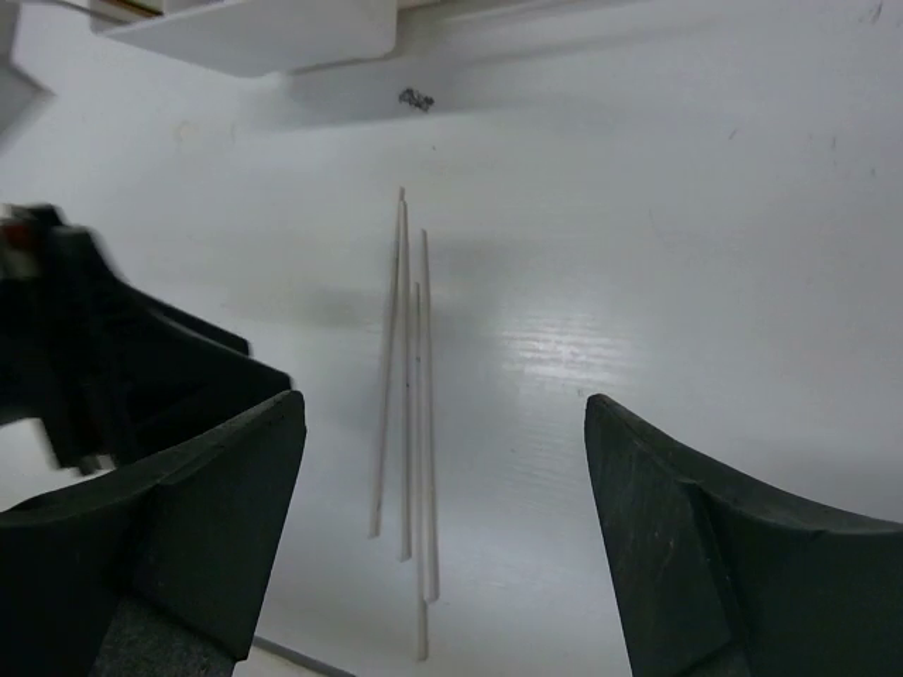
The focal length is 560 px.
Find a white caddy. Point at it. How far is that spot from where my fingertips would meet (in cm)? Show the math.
Where the fingertips would meet: at (442, 405), depth ~ 14.9 cm
White caddy: at (268, 28), depth ~ 30.6 cm
Forward = object depth - fingertip depth = 30.6 - 14.9 = 15.7 cm
Right of the fingertips ~ -10.3 cm
Down from the fingertips ~ -19.0 cm
Total distance = sqrt(forward**2 + right**2 + down**2) = sqrt(15.7**2 + (-10.3)**2 + (-19.0)**2) = 26.7 cm
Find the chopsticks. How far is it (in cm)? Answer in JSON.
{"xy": [409, 409], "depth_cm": 35.6}
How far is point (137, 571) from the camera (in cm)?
7.4
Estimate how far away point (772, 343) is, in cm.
27.3
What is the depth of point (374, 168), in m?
0.389
